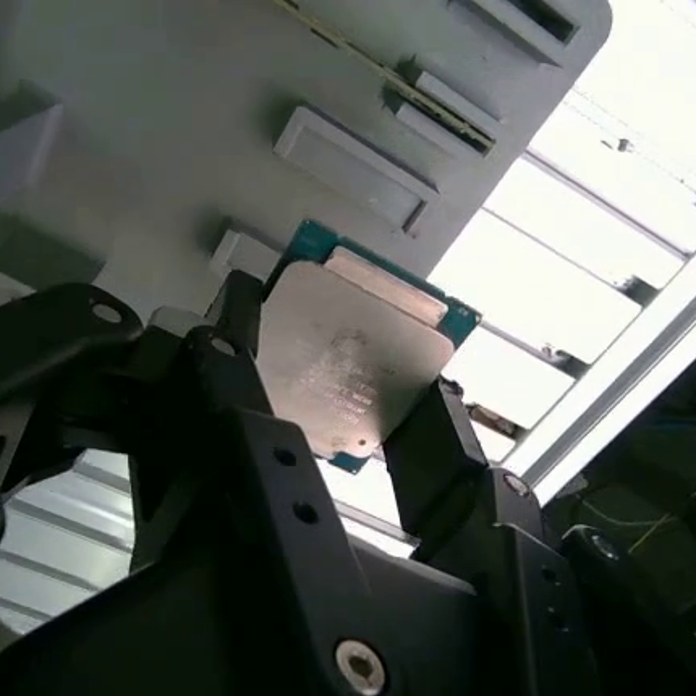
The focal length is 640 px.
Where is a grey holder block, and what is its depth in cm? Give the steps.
Pixel: (313, 144)
Edges: (286, 126), (423, 210)
Span in the image = sqrt((423 - 286)^2 + (210 - 126)^2) = 161 px
Actual span ≈ 5.4 cm
Distance = focal length * actual span / span in the image = 640 * 5.4 / 161 = 21.5 cm
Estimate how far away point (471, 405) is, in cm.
28.5
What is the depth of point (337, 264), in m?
0.131
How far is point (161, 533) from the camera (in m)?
0.094
